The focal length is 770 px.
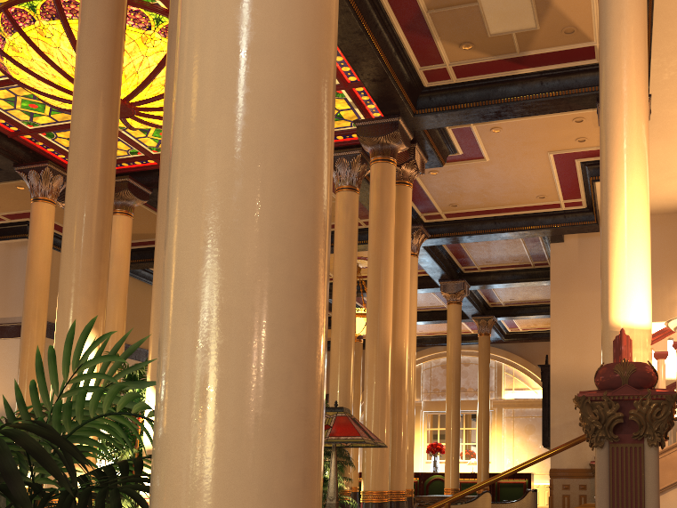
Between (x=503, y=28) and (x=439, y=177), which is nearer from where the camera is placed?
(x=503, y=28)

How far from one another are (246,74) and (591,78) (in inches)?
361

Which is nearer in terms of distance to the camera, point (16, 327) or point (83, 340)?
point (83, 340)

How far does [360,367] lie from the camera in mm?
23379

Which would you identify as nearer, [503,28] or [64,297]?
[64,297]

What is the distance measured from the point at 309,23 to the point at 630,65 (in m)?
4.70

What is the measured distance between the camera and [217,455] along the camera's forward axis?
1.44 m

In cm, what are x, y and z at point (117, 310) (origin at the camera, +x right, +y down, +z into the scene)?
(-351, 94, 1280)

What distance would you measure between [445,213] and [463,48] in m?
5.69

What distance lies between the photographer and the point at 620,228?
5489mm

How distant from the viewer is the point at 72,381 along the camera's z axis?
1937 millimetres

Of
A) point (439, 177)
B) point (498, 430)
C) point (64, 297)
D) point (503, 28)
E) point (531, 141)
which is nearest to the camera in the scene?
point (64, 297)

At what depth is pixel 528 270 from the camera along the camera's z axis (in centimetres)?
1850

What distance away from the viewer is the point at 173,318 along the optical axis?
157 centimetres

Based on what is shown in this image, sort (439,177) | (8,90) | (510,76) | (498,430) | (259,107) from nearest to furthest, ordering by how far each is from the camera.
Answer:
(259,107)
(510,76)
(8,90)
(439,177)
(498,430)

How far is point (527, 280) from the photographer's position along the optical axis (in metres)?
18.6

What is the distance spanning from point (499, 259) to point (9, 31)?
1146 cm

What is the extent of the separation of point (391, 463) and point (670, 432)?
3.70 m

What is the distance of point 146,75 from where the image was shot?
976 cm

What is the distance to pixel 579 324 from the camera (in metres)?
15.0

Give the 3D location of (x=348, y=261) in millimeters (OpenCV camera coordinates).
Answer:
(152, 115, 11545)

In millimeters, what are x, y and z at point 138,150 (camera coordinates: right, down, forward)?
(-3135, -1556, 12958)

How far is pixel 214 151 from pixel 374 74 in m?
8.46
